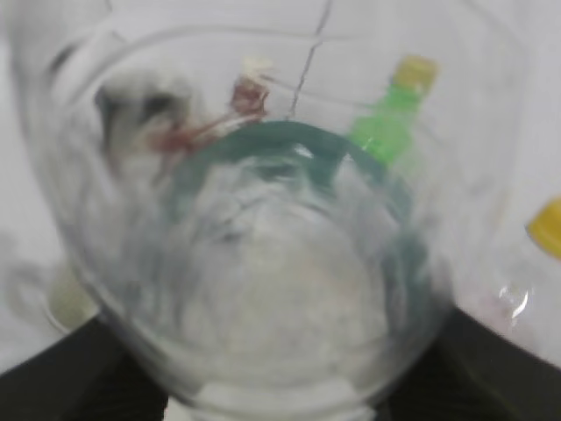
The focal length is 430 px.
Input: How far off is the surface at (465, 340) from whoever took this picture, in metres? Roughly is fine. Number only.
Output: 0.08
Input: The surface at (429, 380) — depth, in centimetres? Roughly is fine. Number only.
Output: 7
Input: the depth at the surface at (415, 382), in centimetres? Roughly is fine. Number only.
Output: 8
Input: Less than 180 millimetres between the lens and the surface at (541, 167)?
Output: Nope
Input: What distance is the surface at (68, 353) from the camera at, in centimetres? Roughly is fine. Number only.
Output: 7
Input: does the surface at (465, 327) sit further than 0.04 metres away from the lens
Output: Yep
